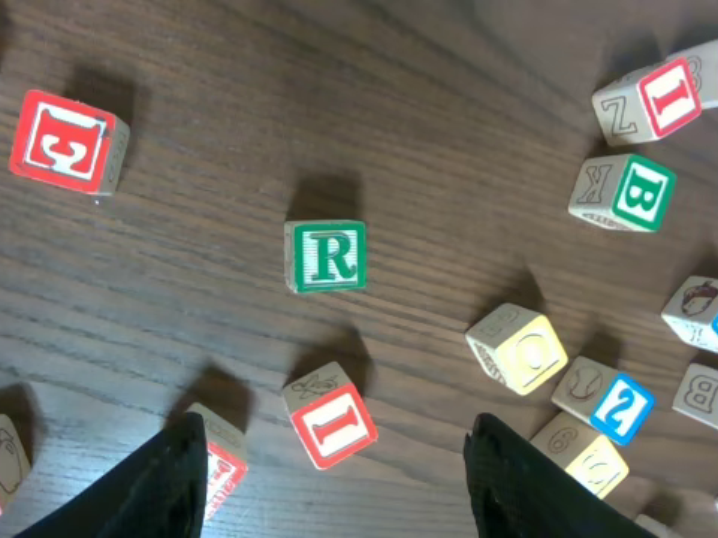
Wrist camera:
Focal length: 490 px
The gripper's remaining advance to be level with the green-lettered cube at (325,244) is 109 millimeters.
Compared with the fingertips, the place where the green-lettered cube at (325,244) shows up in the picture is higher.
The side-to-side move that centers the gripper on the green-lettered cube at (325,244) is 3 millimeters to the left.
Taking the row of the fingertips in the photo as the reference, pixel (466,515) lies below it.
